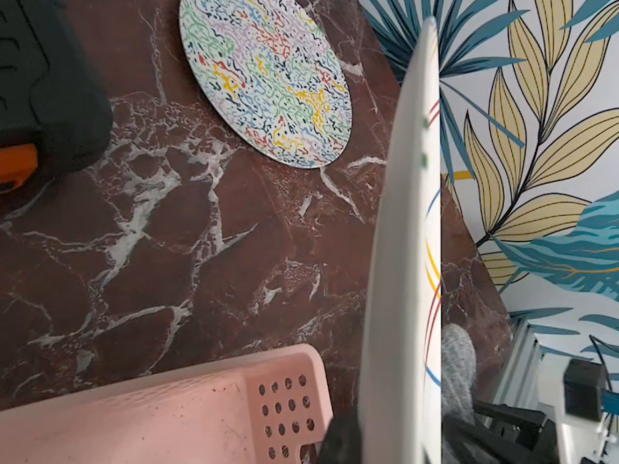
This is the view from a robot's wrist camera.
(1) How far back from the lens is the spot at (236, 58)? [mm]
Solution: 510 millimeters
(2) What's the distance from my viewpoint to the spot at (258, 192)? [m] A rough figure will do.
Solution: 0.49 meters
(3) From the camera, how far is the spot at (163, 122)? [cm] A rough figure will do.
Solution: 43 centimeters
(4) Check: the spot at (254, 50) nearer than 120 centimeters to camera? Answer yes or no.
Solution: yes
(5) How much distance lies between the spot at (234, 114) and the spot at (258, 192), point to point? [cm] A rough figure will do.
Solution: 8 centimeters
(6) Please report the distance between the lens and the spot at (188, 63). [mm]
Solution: 459 millimeters
